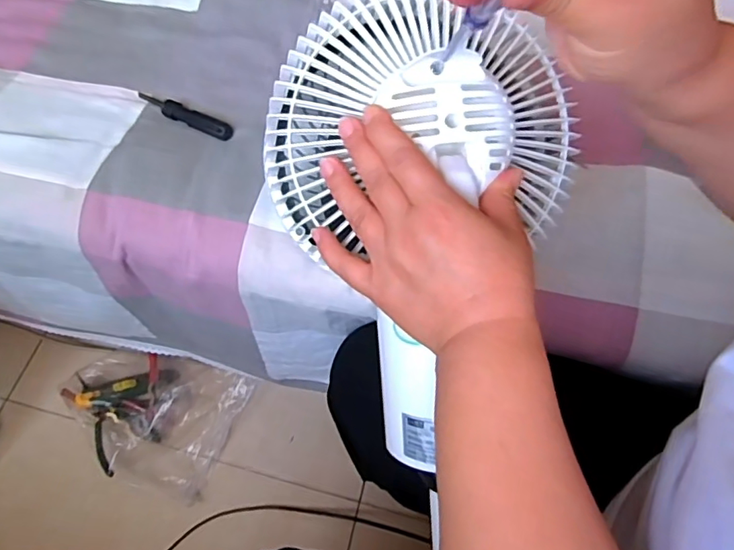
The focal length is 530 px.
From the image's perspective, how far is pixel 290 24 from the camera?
1.995 ft

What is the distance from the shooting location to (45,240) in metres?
0.49

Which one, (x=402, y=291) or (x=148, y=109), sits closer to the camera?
(x=402, y=291)

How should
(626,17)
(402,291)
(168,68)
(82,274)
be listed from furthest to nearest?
(168,68), (82,274), (402,291), (626,17)

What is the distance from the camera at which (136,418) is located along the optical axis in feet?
2.52

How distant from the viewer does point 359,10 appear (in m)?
0.34

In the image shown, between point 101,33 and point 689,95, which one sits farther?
point 101,33

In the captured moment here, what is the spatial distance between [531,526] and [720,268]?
1.003ft

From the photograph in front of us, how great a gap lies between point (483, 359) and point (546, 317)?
19.4 centimetres

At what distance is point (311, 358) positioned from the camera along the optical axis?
0.60 m

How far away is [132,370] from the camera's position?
2.619ft

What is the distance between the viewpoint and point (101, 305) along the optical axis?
581mm

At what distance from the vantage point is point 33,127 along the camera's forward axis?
0.52 meters

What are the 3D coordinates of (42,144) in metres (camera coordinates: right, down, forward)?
(-0.320, -0.129, 0.504)

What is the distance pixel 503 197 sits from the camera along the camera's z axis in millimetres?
325

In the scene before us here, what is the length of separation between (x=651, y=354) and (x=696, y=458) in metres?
0.23

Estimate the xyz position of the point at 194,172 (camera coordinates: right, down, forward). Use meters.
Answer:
(-0.160, -0.094, 0.482)

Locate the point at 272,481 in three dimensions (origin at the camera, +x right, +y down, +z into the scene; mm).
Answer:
(-137, 298, 753)

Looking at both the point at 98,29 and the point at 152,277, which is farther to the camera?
the point at 98,29

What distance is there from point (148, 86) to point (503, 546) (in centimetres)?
55.7

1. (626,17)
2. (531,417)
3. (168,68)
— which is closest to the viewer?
(626,17)

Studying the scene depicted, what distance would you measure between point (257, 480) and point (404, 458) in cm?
47.5

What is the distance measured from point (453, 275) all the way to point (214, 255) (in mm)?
256
